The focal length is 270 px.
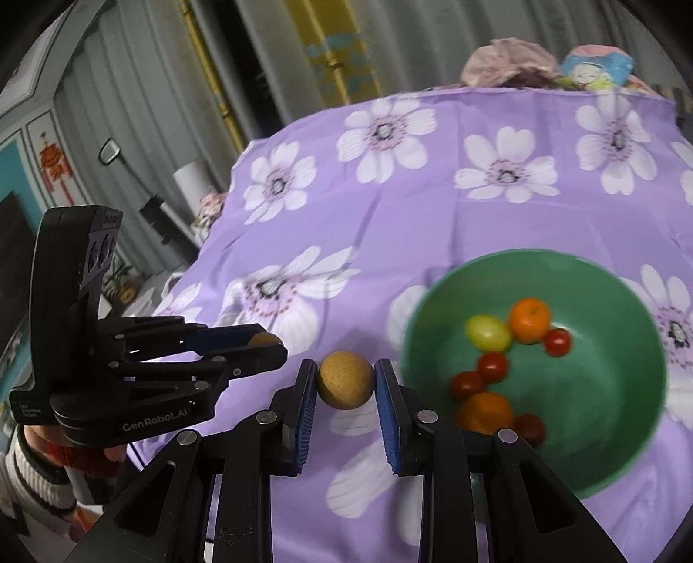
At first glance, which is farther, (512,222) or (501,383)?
(512,222)

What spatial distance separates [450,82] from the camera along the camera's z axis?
0.70 m

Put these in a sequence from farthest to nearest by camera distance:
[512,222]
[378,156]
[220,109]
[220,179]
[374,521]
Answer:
[220,179]
[220,109]
[378,156]
[512,222]
[374,521]

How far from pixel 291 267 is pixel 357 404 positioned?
0.34 metres

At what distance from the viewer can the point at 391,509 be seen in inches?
4.52

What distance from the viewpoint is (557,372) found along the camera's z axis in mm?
160

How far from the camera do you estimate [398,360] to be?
0.696ft

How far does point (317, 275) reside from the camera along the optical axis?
1.151 ft

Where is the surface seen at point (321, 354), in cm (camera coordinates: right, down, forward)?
(-2.6, 7.5, 26.9)

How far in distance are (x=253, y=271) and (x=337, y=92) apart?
2.541 ft

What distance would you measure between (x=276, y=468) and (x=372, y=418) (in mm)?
142

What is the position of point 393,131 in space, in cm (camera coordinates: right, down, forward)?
(10.1, -32.7, 51.4)

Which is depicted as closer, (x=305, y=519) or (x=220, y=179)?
(x=305, y=519)

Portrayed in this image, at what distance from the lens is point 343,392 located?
0.10m

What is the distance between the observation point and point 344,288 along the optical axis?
0.30m

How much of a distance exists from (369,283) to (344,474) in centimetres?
19.6

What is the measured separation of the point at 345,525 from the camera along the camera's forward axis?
117mm

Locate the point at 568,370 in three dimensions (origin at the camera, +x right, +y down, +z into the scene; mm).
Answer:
(182, 69, 155)

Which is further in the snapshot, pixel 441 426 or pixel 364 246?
pixel 364 246

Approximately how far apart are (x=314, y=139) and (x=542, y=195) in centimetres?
51.4

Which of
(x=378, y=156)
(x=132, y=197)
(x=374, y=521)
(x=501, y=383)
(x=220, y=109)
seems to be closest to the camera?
(x=374, y=521)

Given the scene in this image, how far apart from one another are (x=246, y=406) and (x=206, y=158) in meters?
1.24

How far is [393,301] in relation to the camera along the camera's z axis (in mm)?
263
